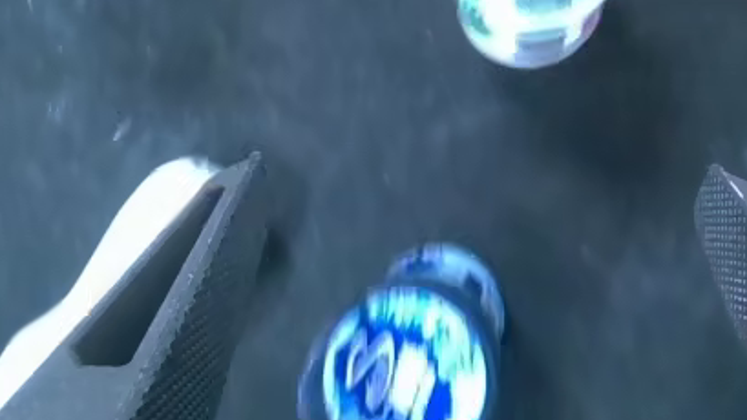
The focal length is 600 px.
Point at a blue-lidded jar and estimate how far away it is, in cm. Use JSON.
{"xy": [399, 386], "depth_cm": 14.7}
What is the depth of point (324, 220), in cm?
22.8
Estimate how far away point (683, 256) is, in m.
0.210
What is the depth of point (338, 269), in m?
0.229
